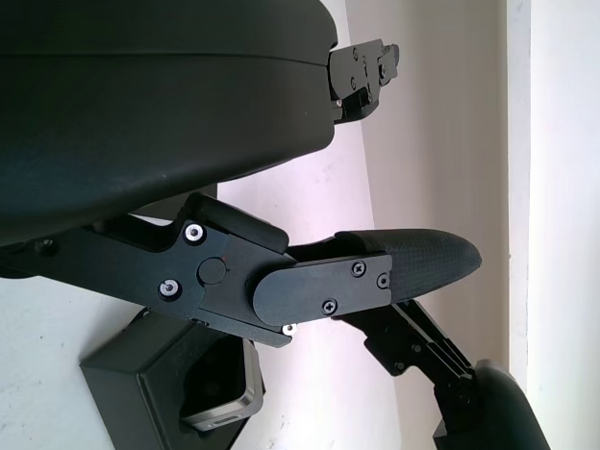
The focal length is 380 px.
Estimate how far from the lens point [272, 370] is.
Answer: 28.8cm
Point [334, 365] from point [304, 409], distance?
Answer: 6.5cm
between point [334, 365] and point [304, 409] which is further from camera
Answer: Point [334, 365]
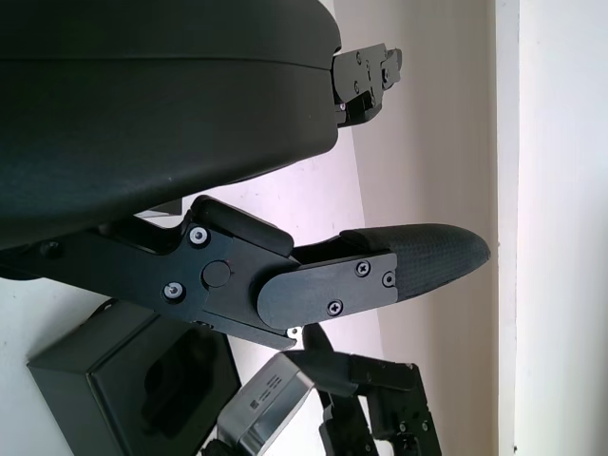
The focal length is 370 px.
Estimate how far from the lens point [358, 206] is.
Answer: 45.8cm
Point [157, 383] from point [358, 206], distance?
Answer: 33.7cm
between point [176, 394] and point [467, 404] which is further from camera
Answer: Point [467, 404]
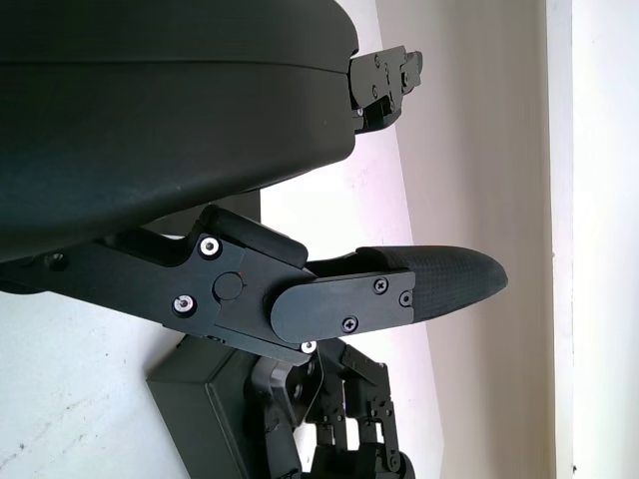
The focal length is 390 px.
Estimate how far from the lens point [323, 239] is.
Answer: 31.6cm
Point [323, 239] from point [227, 413], distance?
Answer: 17.1cm
between point [227, 413] and point [439, 162] which is further from camera
Answer: Point [439, 162]
